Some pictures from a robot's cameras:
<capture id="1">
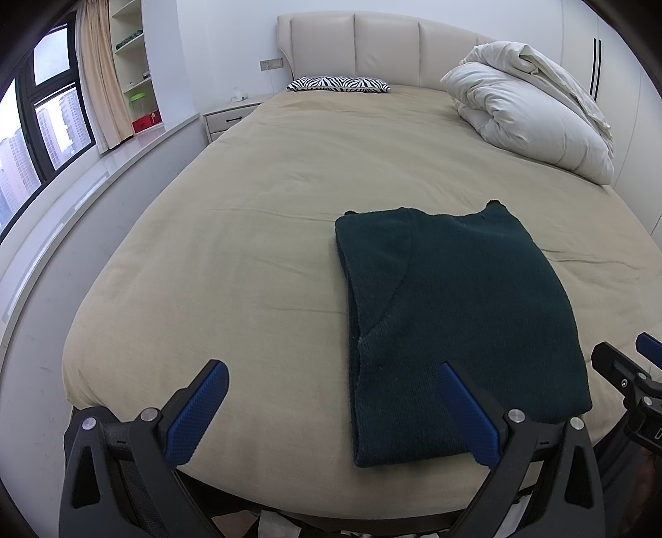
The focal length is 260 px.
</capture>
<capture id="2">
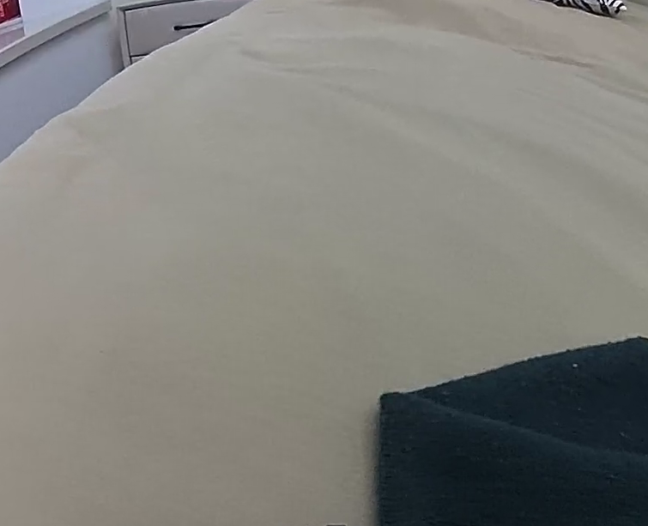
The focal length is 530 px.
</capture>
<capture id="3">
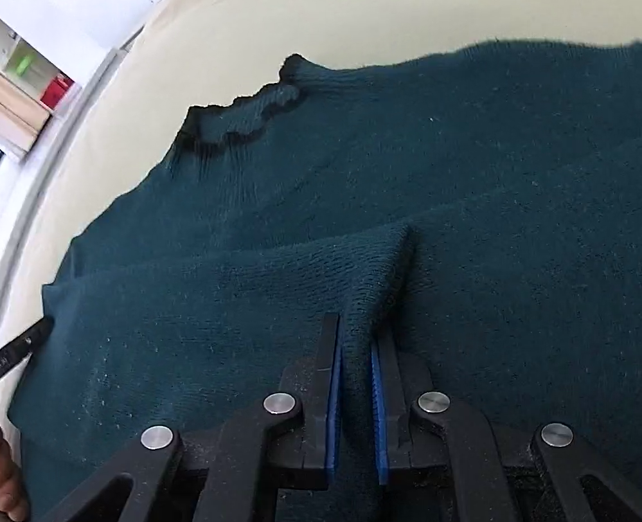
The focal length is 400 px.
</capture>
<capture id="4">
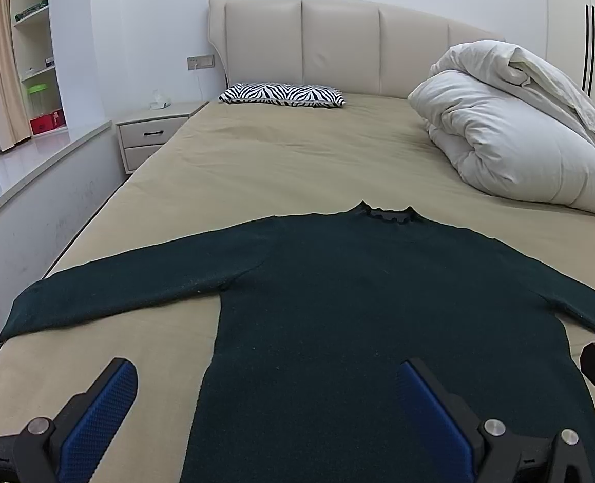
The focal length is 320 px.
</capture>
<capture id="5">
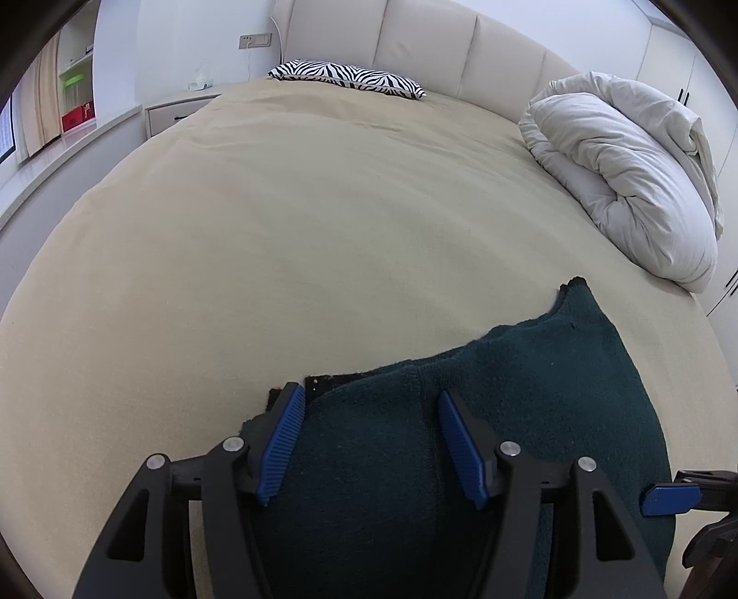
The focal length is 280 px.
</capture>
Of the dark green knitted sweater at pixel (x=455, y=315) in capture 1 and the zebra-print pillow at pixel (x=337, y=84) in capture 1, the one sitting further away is the zebra-print pillow.
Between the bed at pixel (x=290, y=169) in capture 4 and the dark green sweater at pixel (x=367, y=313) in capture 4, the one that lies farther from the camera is the bed.
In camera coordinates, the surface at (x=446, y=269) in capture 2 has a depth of 18.3 cm.
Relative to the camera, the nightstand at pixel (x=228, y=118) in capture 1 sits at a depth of 131.2 cm.
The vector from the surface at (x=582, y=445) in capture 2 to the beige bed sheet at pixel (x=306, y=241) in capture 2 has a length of 12.1 cm.
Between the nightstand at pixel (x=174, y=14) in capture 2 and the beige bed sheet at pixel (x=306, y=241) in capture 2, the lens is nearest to the beige bed sheet.
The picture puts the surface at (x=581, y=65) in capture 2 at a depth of 44.6 cm.
